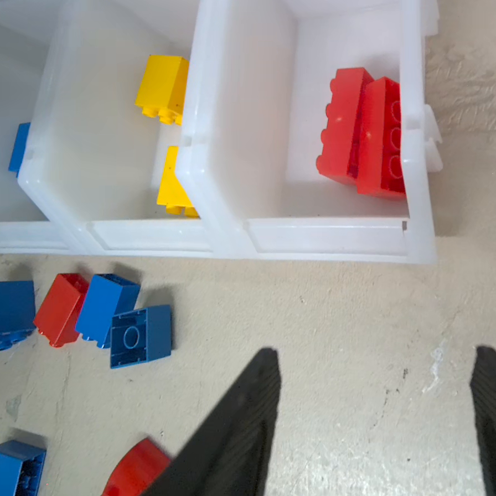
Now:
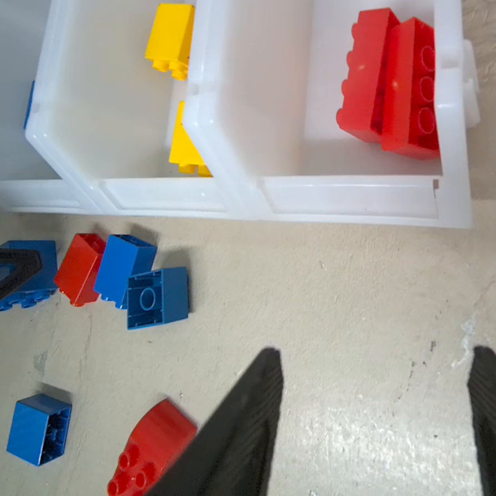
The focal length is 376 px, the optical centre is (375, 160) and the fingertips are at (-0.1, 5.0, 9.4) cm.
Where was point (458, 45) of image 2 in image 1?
[420, 109]
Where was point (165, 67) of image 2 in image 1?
[154, 113]
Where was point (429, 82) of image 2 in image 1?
[398, 133]
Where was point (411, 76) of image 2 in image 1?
[382, 127]
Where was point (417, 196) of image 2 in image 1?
[389, 236]
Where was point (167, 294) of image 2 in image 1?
[151, 332]
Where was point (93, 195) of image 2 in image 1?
[81, 236]
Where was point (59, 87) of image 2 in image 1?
[53, 135]
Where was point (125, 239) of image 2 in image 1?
[109, 278]
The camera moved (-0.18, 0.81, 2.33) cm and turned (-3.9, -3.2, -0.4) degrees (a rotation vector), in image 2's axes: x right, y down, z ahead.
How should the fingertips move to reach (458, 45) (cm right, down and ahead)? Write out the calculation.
In image 1: (420, 109)
Lens distortion: small, but non-square pixels can throw off triangulation
Depth ≈ 14.0 cm
Right of the camera ≈ 3.1 cm
Down from the camera ≈ -4.0 cm
Offset = (right, down, depth) - fingertips = (3.1, -4.0, 14.0) - (-0.1, 5.0, 9.4) = (3.2, -9.0, 4.6) cm
Between the fingers? no
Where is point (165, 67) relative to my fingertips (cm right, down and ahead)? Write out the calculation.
In image 1: (154, 113)
Lens distortion: small, but non-square pixels can throw off triangulation
Depth ≈ 26.7 cm
Right of the camera ≈ -15.0 cm
Down from the camera ≈ -6.2 cm
Offset = (right, down, depth) - fingertips = (-15.0, -6.2, 26.7) - (-0.1, 5.0, 9.4) = (-14.9, -11.2, 17.3) cm
Between the fingers? no
